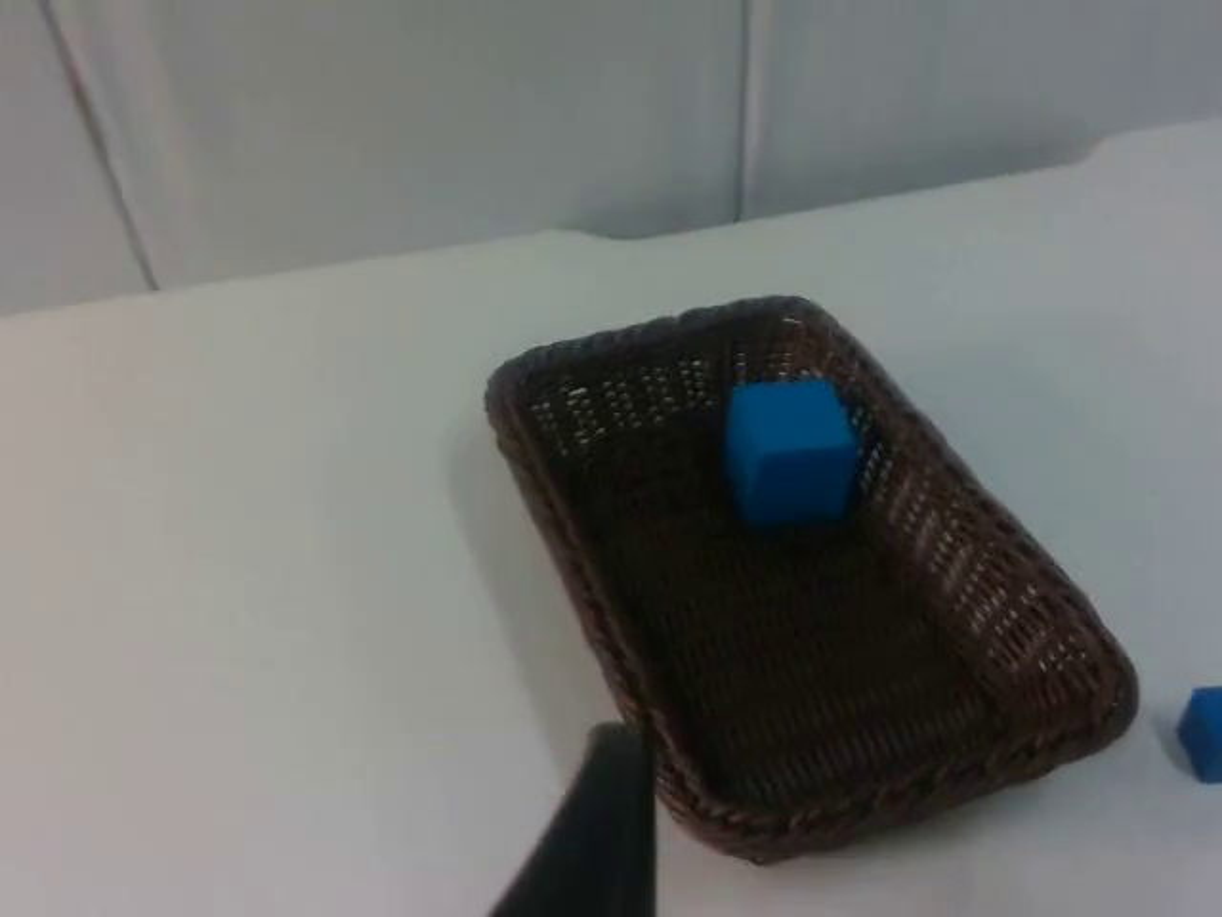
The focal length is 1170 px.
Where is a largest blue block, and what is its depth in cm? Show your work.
Pixel: (787, 447)
Edge pixels: (785, 381), (799, 523)
Size in the image = sqrt((799 - 785)^2 + (523 - 381)^2) = 143 px
Real size: about 7.0 cm
Distance from the camera = focal length * real size / size in the image = 1170 * 7.0 / 143 = 57.3 cm
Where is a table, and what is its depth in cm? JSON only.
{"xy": [268, 572], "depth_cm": 57.7}
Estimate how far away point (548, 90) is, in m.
0.734
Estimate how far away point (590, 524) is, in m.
0.584
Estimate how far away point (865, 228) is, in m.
0.800
